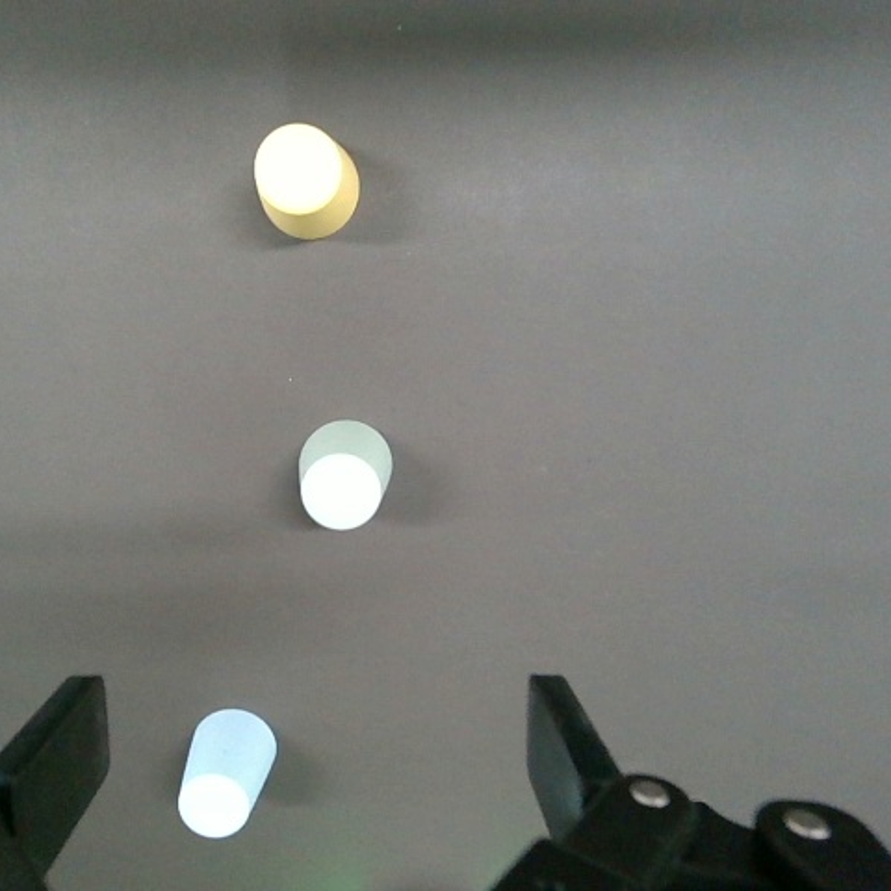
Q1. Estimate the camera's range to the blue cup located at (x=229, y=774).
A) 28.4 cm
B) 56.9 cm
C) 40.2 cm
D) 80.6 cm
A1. B) 56.9 cm

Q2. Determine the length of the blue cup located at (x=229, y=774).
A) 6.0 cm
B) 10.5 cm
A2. B) 10.5 cm

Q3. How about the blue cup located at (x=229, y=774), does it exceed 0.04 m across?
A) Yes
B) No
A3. A) Yes

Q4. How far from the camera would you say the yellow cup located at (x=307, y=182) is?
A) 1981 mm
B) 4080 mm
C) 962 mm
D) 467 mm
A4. D) 467 mm

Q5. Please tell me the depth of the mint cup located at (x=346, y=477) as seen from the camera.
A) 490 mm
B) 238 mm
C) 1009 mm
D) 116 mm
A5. A) 490 mm

